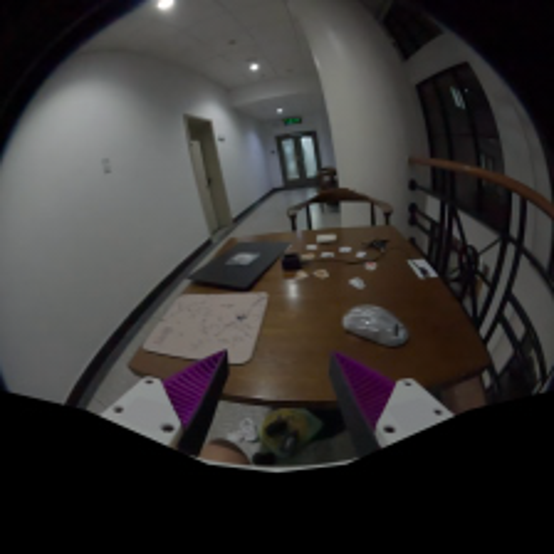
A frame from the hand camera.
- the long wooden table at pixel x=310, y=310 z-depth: 17.2 inches
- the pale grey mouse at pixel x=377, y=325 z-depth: 13.0 inches
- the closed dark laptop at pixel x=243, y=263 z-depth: 26.2 inches
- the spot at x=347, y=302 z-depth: 17.2 inches
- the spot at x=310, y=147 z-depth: 239.0 inches
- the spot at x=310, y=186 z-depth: 268.9 inches
